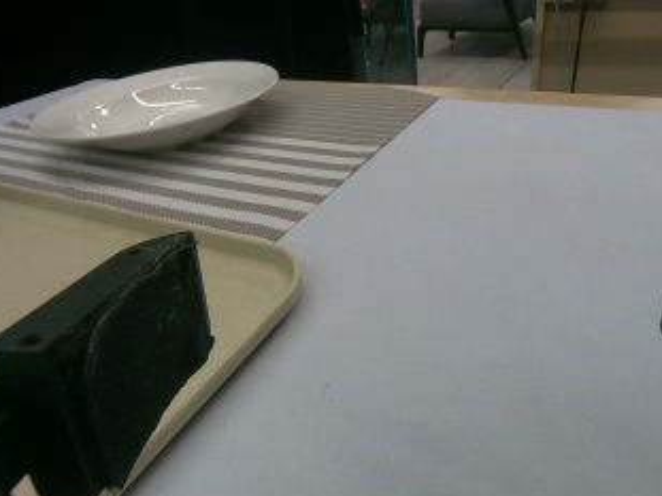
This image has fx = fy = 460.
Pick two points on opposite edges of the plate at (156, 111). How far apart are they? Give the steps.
True span ≈ 18.6 cm
Edges: (46, 138), (275, 81)
Apparent span = √((275 - 46)² + (138 - 81)²) = 236 px
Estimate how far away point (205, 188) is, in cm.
33.6
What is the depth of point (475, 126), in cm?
38.8
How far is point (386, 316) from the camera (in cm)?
21.2
